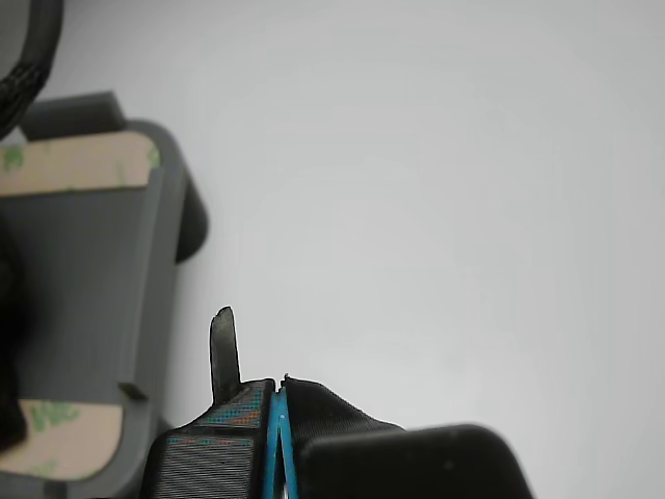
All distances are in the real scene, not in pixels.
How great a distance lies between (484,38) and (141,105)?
19.7 centimetres

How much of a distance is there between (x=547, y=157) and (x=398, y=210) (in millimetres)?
80

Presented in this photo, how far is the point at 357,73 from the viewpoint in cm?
37.3

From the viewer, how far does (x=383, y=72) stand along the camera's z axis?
14.65 inches

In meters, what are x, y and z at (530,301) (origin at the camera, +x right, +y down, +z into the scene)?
(0.082, 0.016, 0.307)

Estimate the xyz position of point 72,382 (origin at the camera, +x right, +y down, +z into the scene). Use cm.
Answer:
(-10.6, 4.5, 25.8)

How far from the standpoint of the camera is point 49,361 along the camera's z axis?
263 millimetres

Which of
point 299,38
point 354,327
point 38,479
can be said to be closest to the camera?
point 38,479

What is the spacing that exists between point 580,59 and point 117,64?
0.893 feet

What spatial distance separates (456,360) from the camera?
30.0cm

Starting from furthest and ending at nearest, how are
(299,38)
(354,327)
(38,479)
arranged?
(299,38) > (354,327) > (38,479)

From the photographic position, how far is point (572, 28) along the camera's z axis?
379mm

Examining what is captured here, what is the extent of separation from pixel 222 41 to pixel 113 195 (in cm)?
14.5

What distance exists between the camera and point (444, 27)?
0.385m

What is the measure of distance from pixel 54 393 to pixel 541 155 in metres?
0.250

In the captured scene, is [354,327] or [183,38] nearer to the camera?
[354,327]

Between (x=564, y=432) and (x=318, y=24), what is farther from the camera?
(x=318, y=24)

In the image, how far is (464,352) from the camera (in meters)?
0.301

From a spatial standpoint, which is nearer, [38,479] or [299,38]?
[38,479]

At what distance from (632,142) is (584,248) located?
7.1 cm

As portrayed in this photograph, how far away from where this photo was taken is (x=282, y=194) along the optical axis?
13.58 inches

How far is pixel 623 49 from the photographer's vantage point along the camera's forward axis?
0.369m

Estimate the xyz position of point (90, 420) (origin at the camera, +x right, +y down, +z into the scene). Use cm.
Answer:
(-9.6, 5.9, 25.0)
